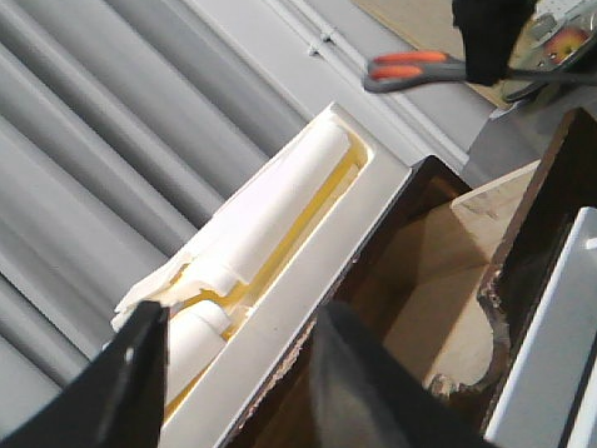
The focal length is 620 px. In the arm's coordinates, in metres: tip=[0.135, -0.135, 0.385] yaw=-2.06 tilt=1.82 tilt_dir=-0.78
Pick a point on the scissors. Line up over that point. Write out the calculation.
Scissors: pixel (437, 63)
Going straight down, the gripper lands at: (310, 414)
Gap right in the image: about 0.207 m
Gap up in the image: about 0.367 m
Image right, in the arm's axes = (cos(yaw), sin(yaw)) = (cos(-2.06), sin(-2.06)) = (-0.470, -0.883)
Image up, in the arm's axes = (-sin(yaw), cos(yaw)) = (0.883, -0.470)
Move = gap right * image right + gap up * image up = 0.207 * (-0.470, -0.883) + 0.367 * (0.883, -0.470) = (0.227, -0.355) m
Target = tip + move = (0.135, -0.135) + (0.227, -0.355) = (0.362, -0.490) m
Length of the move = sqrt(0.227^2 + (-0.355)^2) = 0.421 m
Lined up already (within 0.02 m)? 0.421 >= 0.02, so no
